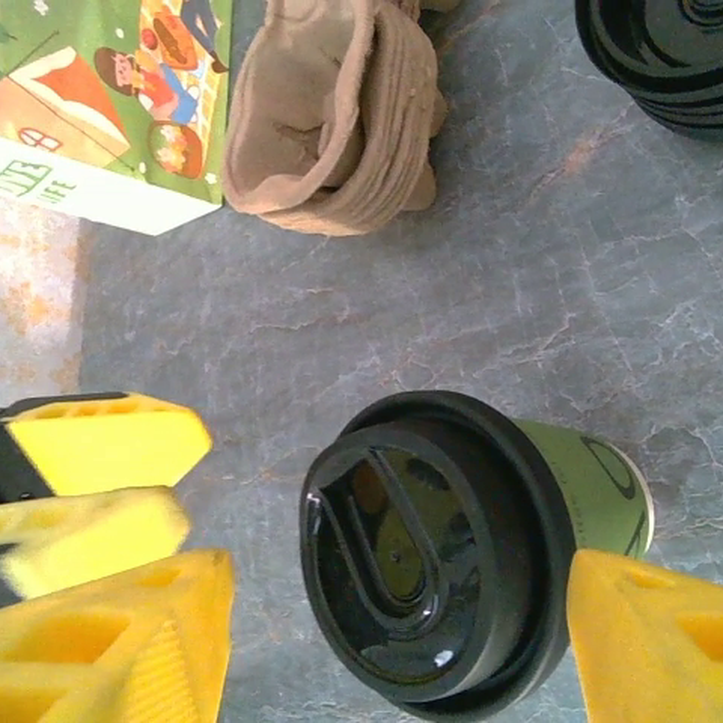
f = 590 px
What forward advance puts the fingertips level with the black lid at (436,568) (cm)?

3.8

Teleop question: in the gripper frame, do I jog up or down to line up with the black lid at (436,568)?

down

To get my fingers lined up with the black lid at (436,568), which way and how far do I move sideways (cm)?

right 0.8

